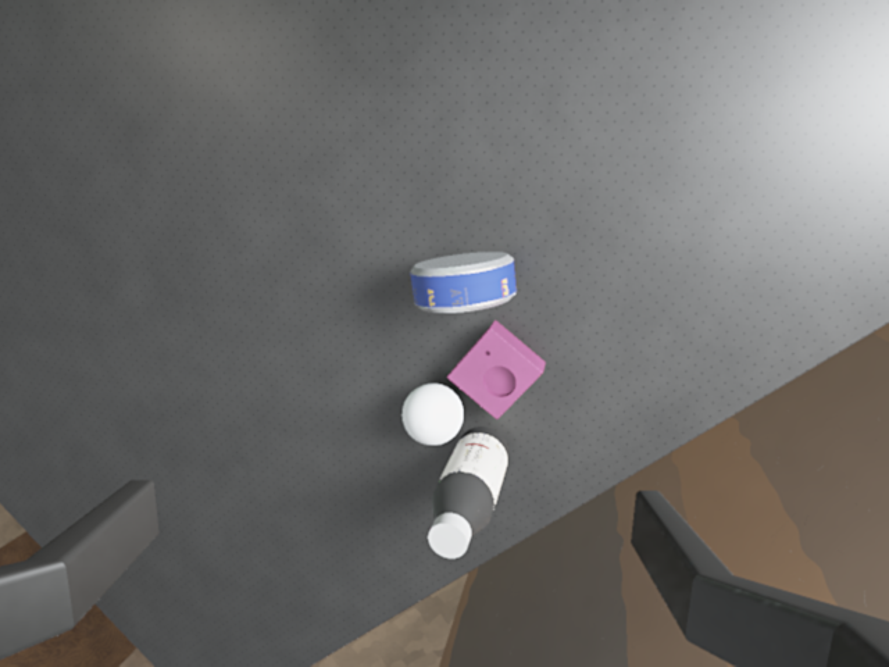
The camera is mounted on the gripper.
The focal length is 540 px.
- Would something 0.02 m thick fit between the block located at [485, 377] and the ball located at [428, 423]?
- Nope.
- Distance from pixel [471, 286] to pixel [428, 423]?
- 0.14 m.
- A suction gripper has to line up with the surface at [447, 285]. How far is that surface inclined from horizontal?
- 2°.
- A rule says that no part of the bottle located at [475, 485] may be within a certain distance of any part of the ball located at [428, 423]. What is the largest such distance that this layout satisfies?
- 0.01 m.
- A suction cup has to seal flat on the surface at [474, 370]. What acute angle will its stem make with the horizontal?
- 90°.
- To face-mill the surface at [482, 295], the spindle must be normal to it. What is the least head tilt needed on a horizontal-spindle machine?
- 57°.
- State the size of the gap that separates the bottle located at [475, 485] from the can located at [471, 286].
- 0.14 m.
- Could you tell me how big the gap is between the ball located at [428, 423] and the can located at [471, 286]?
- 0.08 m.
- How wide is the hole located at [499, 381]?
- 0.03 m.
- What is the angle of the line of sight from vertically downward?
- 22°.
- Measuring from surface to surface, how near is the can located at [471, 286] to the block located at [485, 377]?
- 0.03 m.
